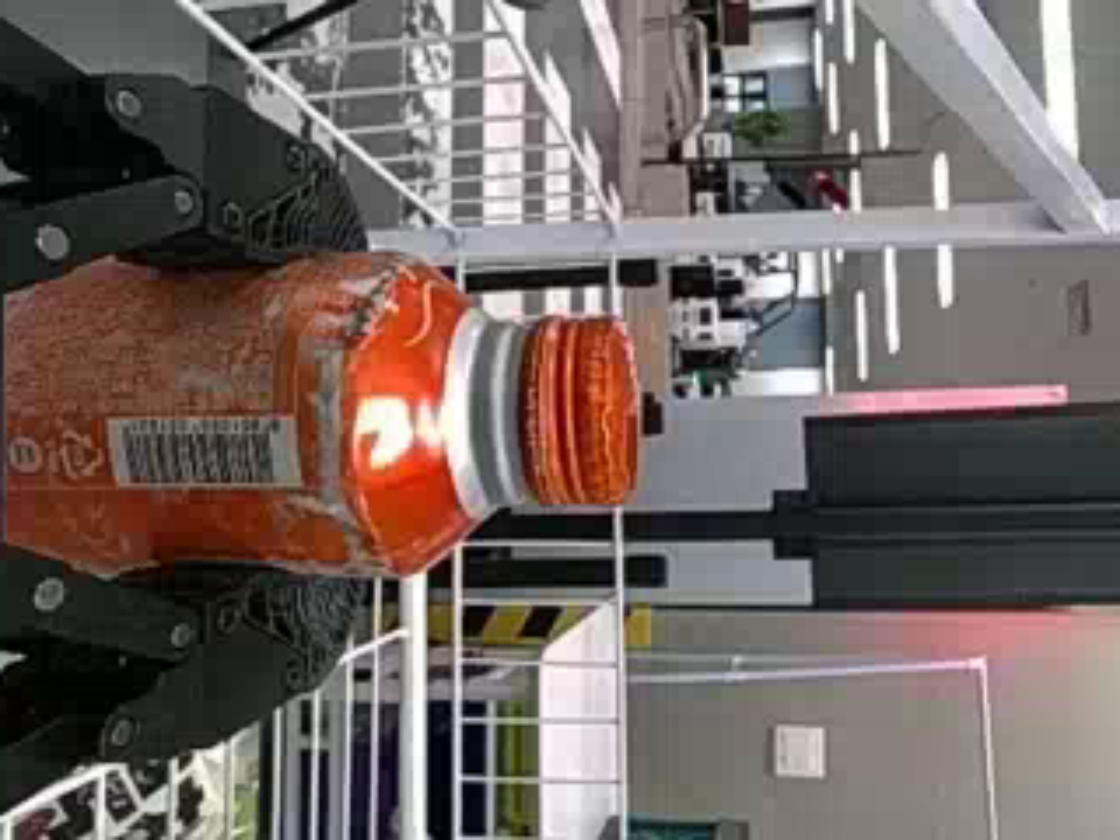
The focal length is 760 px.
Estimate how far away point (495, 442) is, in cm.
13.4
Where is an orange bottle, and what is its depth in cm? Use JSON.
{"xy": [246, 376], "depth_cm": 12.5}
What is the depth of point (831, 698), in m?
1.872
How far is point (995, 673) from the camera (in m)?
1.803
